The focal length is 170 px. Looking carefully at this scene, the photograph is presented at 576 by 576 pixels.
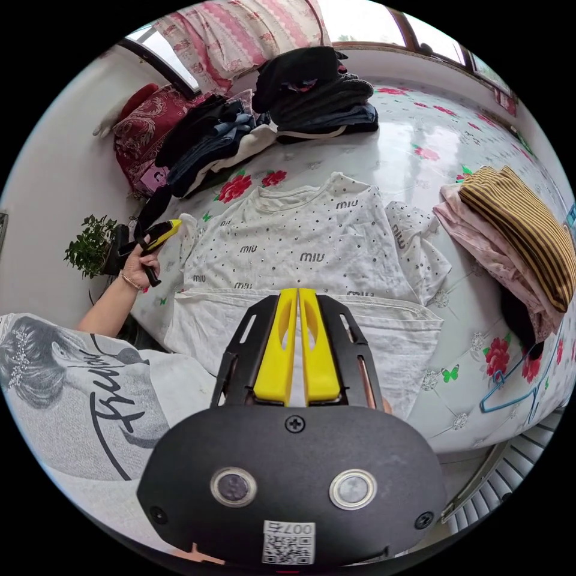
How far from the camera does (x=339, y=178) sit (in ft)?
1.25

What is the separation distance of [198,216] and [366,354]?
0.78m

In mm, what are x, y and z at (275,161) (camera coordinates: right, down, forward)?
(-56, -518, 535)

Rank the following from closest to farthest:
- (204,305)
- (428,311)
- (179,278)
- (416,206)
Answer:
(428,311) < (416,206) < (204,305) < (179,278)

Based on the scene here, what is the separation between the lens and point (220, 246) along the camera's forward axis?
480 millimetres

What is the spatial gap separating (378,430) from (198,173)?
93.6 cm

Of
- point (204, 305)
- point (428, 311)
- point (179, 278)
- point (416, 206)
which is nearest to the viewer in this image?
point (428, 311)

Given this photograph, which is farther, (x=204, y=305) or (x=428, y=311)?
(x=204, y=305)

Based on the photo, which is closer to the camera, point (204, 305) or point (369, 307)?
point (369, 307)

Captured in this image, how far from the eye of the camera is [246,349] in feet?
0.25

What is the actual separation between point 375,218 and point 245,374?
38.5 cm

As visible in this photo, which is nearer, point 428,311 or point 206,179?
point 428,311

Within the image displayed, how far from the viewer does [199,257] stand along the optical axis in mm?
495

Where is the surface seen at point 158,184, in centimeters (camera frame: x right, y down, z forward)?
(-99.6, -83.7, 87.6)

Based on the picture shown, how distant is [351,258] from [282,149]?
59.7cm

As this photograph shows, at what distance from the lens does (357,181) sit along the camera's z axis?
0.35m

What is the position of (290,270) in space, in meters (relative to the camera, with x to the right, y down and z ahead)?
(0.001, -0.057, 0.379)

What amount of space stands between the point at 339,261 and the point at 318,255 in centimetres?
5.1

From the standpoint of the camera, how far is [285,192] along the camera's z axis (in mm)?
459

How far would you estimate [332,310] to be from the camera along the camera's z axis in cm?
9.6

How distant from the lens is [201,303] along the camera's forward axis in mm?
453

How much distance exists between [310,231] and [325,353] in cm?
36.4

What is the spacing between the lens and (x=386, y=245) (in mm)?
311
